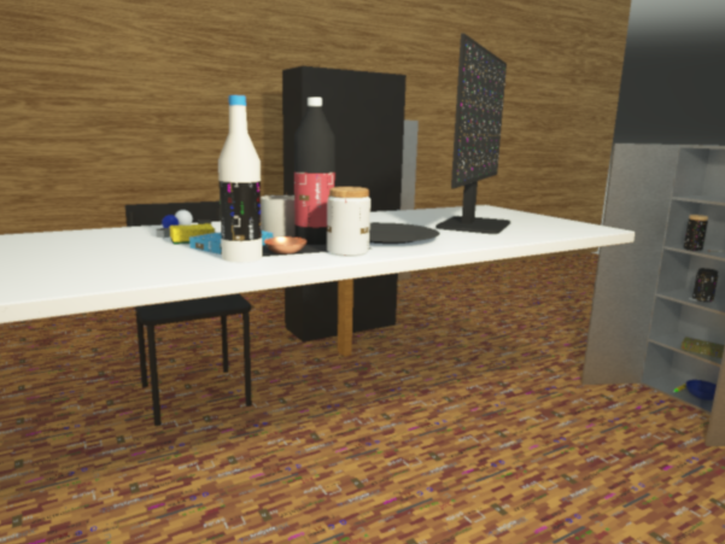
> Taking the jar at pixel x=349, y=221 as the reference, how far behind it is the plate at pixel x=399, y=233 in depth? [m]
0.27 metres
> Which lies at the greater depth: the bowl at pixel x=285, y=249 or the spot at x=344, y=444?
the spot at x=344, y=444
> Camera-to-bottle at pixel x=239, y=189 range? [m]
0.99 metres
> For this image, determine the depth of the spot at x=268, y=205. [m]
1.26 metres
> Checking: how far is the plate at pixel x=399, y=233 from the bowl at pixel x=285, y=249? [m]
0.36 metres
